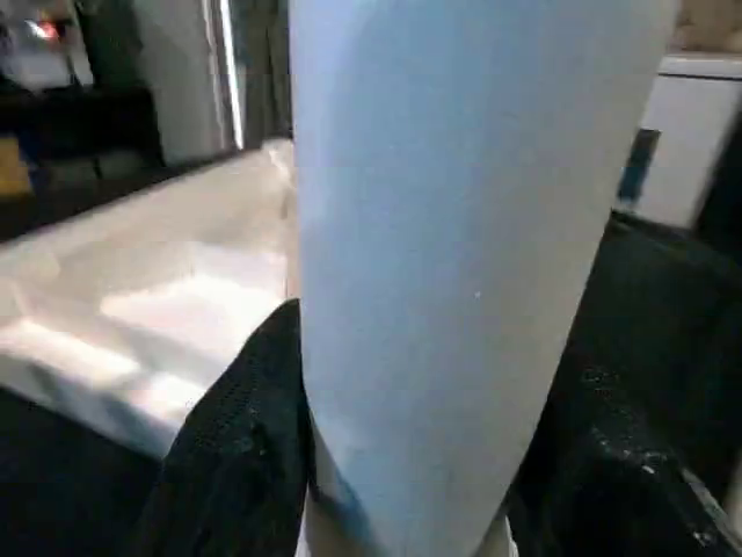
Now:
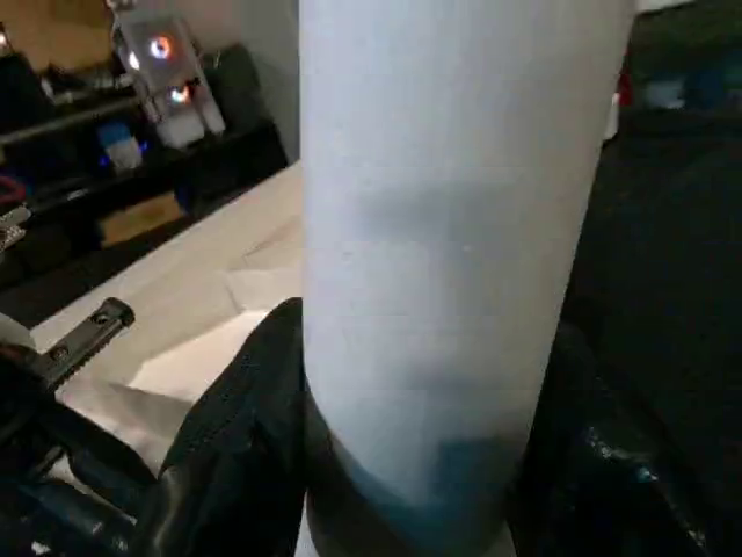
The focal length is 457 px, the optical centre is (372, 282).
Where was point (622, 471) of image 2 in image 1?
on the gripper
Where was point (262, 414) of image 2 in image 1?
on the gripper
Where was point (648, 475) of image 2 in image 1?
on the gripper
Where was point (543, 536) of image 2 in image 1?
on the gripper
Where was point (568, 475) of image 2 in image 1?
on the gripper
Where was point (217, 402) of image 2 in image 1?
on the gripper
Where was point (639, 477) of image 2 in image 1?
on the gripper
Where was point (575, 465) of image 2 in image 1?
on the gripper
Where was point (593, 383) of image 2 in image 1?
on the gripper
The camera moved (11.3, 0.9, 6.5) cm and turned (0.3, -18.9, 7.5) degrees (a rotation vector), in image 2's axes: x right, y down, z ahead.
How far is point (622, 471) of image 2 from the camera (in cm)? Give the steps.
Same point in image 1: it moves with the camera, so can't triangulate
Depth by eye ≈ 5.9 cm
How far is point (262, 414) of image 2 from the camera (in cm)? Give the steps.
Same point in image 1: it moves with the camera, so can't triangulate
Depth by eye ≈ 6.5 cm
